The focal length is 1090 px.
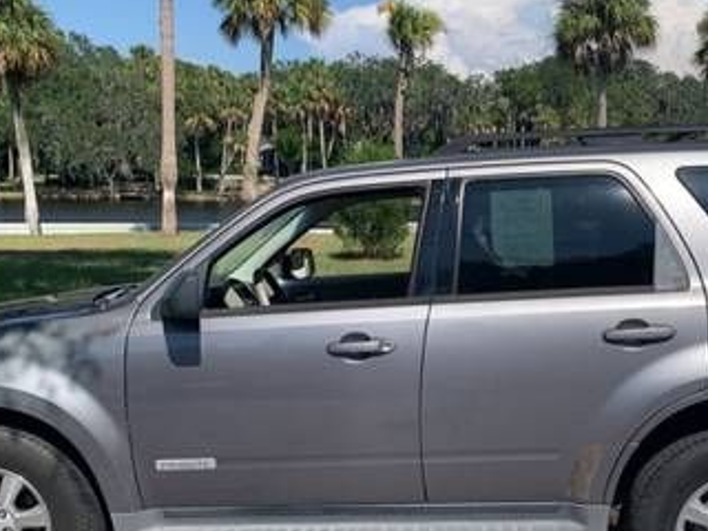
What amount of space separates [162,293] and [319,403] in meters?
0.74

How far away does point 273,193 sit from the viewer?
427cm

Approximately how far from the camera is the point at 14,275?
51.1 ft

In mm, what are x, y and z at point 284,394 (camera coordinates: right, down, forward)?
(-255, 476, 3988)

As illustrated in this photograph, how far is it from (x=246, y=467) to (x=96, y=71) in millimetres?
80853

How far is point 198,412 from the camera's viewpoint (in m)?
4.03

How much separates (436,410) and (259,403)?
652 millimetres

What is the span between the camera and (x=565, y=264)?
4027 millimetres

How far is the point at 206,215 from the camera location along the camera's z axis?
158ft

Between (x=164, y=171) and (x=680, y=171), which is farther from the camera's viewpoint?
(x=164, y=171)

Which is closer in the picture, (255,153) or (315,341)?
(315,341)

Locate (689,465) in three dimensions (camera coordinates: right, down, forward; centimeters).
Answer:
(122, 73, 385)

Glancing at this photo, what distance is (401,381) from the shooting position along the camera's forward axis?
3954 mm

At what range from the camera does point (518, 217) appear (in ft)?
13.5

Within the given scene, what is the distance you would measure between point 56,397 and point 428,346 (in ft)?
4.57

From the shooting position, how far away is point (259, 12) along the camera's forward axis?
33.5 meters

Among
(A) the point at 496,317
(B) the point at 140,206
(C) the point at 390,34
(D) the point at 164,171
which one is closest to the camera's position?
(A) the point at 496,317

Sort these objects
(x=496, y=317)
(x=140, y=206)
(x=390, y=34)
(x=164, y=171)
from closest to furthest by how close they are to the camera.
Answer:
(x=496, y=317) → (x=164, y=171) → (x=390, y=34) → (x=140, y=206)

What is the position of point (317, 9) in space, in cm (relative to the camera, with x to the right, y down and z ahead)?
(-109, -780, 3405)

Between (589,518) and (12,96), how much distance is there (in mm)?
36379

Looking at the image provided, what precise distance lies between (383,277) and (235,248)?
62 cm

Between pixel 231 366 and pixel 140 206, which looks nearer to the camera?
pixel 231 366

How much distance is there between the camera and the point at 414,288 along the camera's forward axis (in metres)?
4.09
